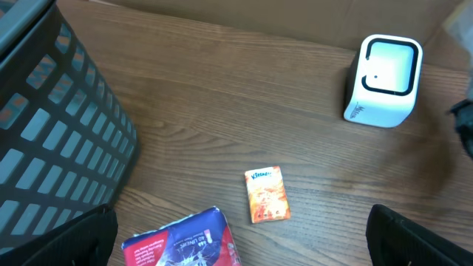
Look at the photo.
Question: Give the coordinates of the red-and-blue liner pack relative to where the fingertips meet when the gripper is closed, in centimeters, camera axes x right, y down, z forward.
Answer: (-5.3, 10.0, 19.8)

Question: In centimeters, what are the coordinates of the small orange packet in a camera-aligned frame (x right, y down, z forward) whose origin is the gripper's fingertip point?
Answer: (4.0, 4.1, 24.7)

